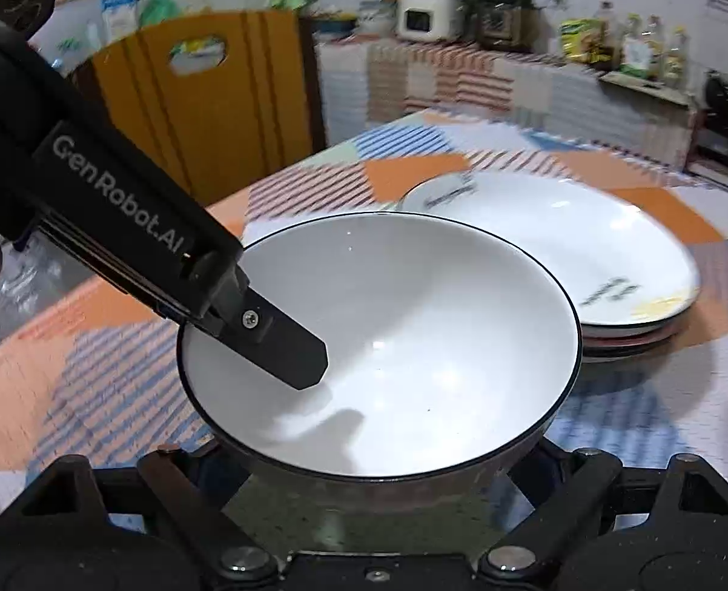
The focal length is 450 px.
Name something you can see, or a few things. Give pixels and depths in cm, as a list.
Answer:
- chair [215, 100]: 60.8 cm

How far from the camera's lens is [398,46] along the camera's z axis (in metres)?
1.428

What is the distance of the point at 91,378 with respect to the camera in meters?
0.251

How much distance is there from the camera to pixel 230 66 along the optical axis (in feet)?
2.003

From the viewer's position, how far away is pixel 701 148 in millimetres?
1020

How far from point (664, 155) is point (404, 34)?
102.5 cm

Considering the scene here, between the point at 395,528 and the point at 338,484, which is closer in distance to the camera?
the point at 338,484

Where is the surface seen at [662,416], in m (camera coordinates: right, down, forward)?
(0.170, 0.067, 0.210)

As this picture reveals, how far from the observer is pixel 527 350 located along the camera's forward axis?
0.436 feet

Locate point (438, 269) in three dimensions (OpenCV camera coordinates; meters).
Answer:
(0.028, -0.010, 0.165)

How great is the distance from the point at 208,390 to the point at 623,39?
1.735 m

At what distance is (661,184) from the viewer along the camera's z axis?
1.580ft

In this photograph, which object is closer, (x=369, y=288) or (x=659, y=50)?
(x=369, y=288)

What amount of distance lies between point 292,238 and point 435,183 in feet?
0.658

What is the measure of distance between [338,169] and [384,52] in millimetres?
1187

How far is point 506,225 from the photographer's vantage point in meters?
0.336

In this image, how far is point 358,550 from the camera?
168 millimetres
